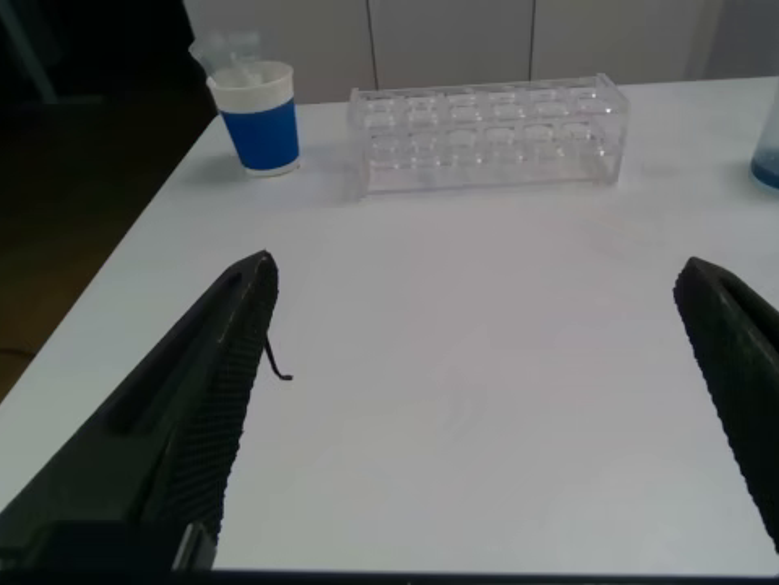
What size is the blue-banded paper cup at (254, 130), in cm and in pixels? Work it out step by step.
True span ≈ 10.2 cm
Endpoints: (248, 64), (258, 174)
Apparent span = √((258 - 248)² + (174 - 64)²) = 110 px
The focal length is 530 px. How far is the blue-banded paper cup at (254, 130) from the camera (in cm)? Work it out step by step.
Depth = focal length × true span / apparent span = 530 × 10.2 / 110 = 49.1 cm
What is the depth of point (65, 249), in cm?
180.8
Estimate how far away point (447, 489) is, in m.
0.263
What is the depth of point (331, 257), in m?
0.412
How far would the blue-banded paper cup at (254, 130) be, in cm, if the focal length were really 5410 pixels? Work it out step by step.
Depth = focal length × true span / apparent span = 5410 × 10.2 / 110 = 501.7 cm
